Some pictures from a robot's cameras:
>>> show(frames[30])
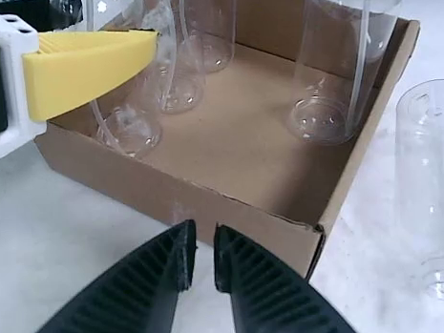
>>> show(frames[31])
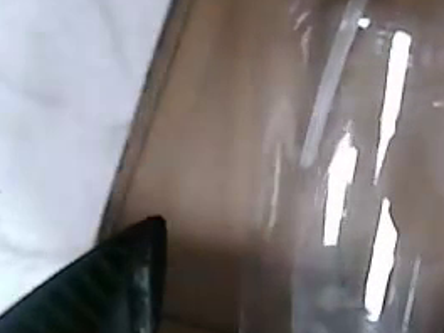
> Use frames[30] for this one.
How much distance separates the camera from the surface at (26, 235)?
23.1cm.
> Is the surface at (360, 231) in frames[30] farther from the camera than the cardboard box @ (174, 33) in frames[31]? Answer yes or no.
Yes.
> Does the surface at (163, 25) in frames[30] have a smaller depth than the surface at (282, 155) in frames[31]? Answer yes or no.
No.
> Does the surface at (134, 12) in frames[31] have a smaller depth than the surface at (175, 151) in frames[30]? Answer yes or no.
Yes.
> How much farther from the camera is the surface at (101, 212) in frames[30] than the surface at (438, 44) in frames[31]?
9.2cm.
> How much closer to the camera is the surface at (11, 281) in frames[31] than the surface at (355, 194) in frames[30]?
6.9cm.
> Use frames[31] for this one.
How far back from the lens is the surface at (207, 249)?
17.4cm.
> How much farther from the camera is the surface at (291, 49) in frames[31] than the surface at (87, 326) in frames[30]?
6.2cm.
